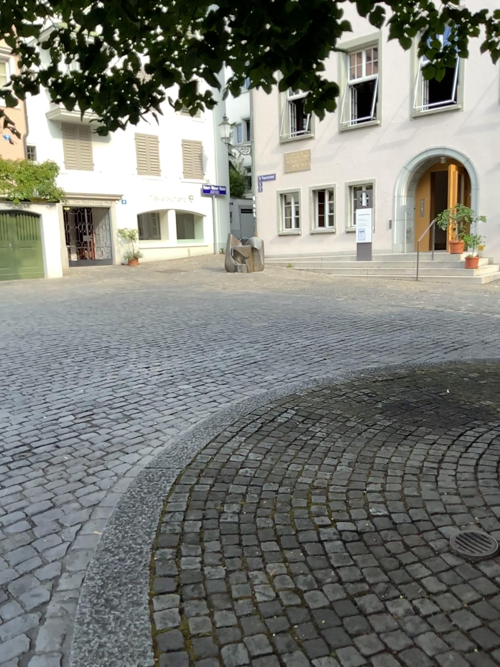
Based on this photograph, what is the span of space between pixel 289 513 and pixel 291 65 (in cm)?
288

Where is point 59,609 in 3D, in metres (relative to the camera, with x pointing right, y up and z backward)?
(-0.76, -1.11, -2.20)

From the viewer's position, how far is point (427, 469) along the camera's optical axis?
3209 mm

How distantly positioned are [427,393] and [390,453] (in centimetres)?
141

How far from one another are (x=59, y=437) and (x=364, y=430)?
2.24 meters

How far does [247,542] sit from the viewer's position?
2.52 meters

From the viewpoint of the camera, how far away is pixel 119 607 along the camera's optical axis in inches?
81.4

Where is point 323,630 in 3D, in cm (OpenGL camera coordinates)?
(26, -106, -196)

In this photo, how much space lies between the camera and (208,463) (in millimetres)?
3354

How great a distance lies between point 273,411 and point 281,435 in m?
0.51

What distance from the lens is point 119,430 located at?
4219 mm

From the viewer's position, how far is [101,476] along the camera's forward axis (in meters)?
3.41

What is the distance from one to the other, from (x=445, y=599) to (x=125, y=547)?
135cm

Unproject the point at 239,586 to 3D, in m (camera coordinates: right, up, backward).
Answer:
(-0.05, -1.02, -2.20)

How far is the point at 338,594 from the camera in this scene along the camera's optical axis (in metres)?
2.15

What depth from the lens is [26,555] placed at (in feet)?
8.59

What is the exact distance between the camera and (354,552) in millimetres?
2430
